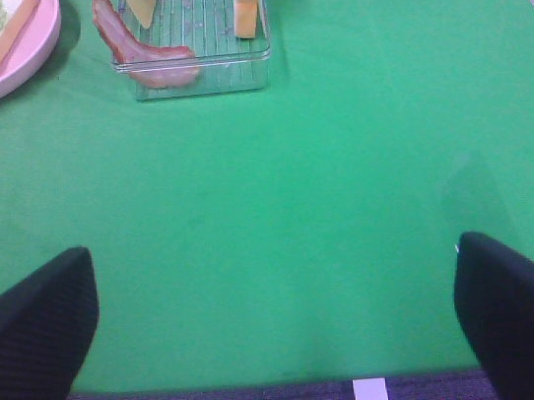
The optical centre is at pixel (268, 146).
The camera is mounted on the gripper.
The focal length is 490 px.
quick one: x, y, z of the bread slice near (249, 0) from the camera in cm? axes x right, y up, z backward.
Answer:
[-1.6, 13.1, -44.4]
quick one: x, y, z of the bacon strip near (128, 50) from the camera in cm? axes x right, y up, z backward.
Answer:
[-11.8, 8.1, -42.0]
